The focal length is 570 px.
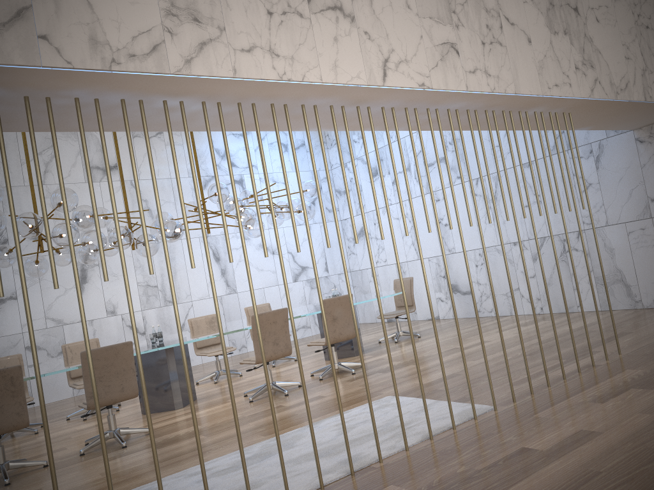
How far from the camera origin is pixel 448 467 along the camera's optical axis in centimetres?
345

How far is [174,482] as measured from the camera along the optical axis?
4051 millimetres

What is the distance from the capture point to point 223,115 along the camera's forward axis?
3.91m

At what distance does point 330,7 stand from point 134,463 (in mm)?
3985

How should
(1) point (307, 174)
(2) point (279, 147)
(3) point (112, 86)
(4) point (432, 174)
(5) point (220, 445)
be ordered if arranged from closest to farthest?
(3) point (112, 86) < (2) point (279, 147) < (5) point (220, 445) < (4) point (432, 174) < (1) point (307, 174)

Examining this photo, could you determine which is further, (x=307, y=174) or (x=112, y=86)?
(x=307, y=174)

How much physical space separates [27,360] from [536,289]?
858 centimetres

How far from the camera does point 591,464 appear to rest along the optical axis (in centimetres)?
313

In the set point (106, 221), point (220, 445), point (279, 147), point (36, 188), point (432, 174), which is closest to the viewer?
point (279, 147)

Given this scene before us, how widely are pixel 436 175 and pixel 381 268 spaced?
8.68ft

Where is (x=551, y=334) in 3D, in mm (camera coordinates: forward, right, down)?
(7387, 2928, 1162)

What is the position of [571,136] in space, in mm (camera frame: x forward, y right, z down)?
(8627, 3721, -1649)

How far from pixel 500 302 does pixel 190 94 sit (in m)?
7.97

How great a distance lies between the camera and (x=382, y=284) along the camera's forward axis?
1263cm

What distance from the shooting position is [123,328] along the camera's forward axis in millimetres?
10421

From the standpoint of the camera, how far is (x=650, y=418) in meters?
3.67

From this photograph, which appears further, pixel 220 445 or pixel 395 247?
pixel 220 445

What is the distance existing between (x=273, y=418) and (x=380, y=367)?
4.06 m

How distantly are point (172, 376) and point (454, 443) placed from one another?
13.6ft

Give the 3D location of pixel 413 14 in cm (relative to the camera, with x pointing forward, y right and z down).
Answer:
(418, 64, -170)

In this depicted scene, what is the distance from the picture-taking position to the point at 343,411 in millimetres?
5262

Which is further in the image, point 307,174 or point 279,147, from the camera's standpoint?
point 307,174

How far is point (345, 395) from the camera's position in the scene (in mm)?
5996
